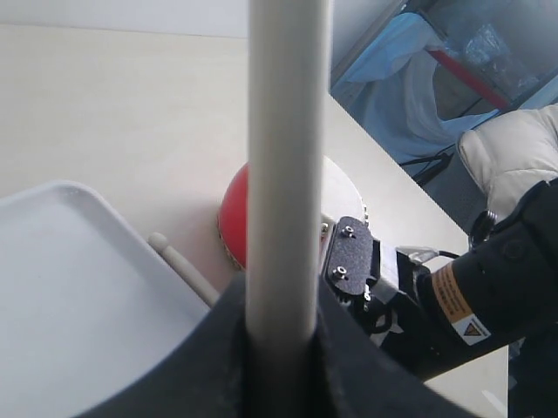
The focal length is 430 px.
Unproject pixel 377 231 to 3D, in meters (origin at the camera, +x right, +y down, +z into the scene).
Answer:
(0.150, 0.062, 0.639)

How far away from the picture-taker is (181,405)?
0.198 feet

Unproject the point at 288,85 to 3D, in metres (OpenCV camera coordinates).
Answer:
(0.002, -0.017, 0.069)

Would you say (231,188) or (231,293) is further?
(231,188)

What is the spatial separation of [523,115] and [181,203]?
1.02m

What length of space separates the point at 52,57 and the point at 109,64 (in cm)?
6.5

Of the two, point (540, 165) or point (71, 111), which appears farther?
point (540, 165)

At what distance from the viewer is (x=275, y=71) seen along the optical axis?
6.9cm

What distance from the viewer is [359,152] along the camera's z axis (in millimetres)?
803

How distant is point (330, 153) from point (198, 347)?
652 millimetres

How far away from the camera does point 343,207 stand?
0.40 m

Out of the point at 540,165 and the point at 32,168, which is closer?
the point at 32,168

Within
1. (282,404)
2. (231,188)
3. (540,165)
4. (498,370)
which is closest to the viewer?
(282,404)

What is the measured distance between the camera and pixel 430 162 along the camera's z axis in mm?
2013

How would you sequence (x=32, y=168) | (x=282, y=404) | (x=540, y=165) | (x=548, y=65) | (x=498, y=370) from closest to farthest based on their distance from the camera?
(x=282, y=404)
(x=32, y=168)
(x=498, y=370)
(x=540, y=165)
(x=548, y=65)

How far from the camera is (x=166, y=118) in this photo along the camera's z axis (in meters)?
0.50

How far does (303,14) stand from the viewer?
0.219ft

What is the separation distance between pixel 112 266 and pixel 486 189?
0.98 m

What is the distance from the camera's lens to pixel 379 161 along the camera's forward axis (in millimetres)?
837

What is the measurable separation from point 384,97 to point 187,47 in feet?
4.27

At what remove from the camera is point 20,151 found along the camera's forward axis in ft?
1.15

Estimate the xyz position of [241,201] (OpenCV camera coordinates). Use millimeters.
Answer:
(-33, 11, 389)

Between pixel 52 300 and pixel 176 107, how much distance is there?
0.30 m
